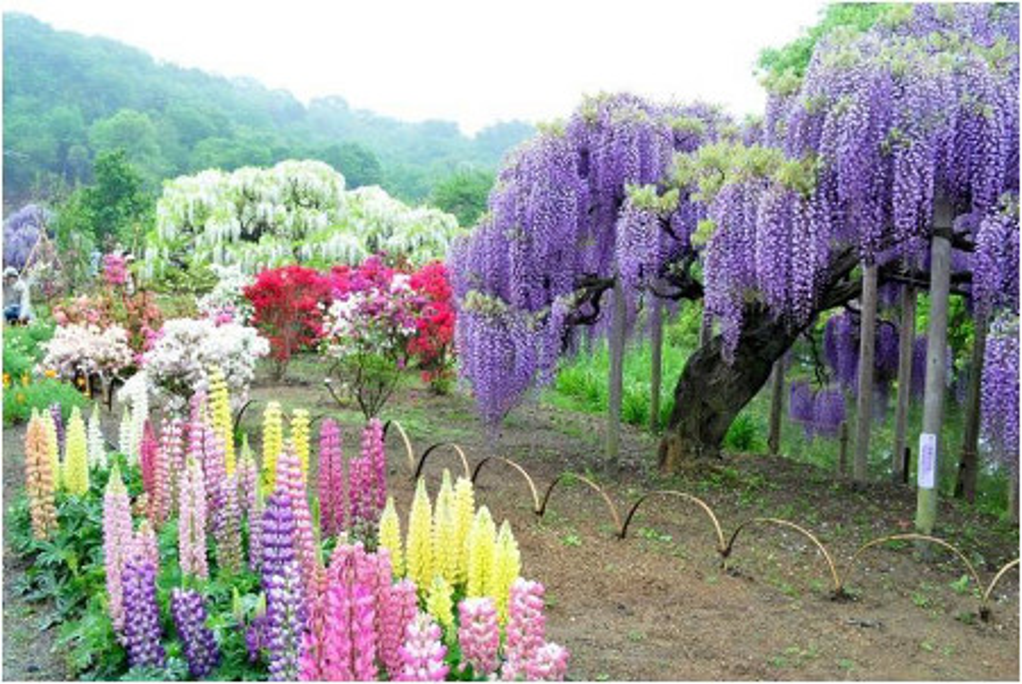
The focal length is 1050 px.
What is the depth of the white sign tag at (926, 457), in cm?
555.3
